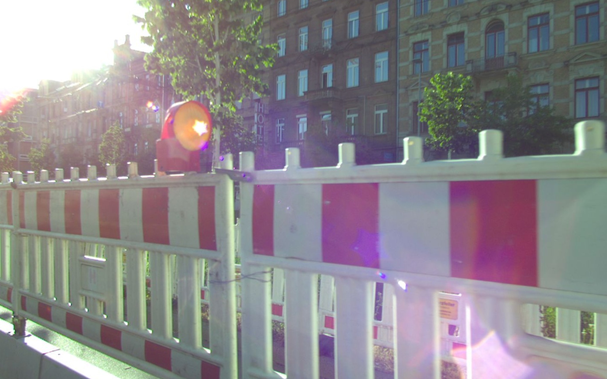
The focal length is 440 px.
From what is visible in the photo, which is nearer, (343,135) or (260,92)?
(260,92)

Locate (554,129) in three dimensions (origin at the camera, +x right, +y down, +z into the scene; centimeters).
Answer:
(1085, -255, 2024)

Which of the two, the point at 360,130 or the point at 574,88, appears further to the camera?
the point at 360,130

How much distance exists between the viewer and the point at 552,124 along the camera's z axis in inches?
822

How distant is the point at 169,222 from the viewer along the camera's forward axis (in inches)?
903

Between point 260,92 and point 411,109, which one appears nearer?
point 260,92

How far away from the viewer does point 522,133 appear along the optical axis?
2166cm

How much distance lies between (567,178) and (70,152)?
49.2 metres

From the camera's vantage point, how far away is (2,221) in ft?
10.5

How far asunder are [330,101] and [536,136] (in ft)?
50.1

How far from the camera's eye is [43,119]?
66.6 meters

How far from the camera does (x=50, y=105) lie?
6459cm

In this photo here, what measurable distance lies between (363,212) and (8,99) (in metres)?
24.6

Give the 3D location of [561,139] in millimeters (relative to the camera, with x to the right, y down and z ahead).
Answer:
(11698, -2243, 21280)

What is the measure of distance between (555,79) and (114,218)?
2521cm

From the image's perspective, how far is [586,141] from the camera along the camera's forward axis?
24.5 meters

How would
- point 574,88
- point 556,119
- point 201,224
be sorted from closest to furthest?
point 201,224 < point 556,119 < point 574,88

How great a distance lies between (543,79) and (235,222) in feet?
63.7

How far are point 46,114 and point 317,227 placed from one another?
58072mm

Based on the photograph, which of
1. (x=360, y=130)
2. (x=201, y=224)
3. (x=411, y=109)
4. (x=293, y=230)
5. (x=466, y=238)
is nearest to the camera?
(x=466, y=238)

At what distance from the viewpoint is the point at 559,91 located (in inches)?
1005

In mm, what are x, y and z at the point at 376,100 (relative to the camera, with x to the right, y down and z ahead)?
(5165, -6194, 31986)

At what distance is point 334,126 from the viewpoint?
27.6 meters
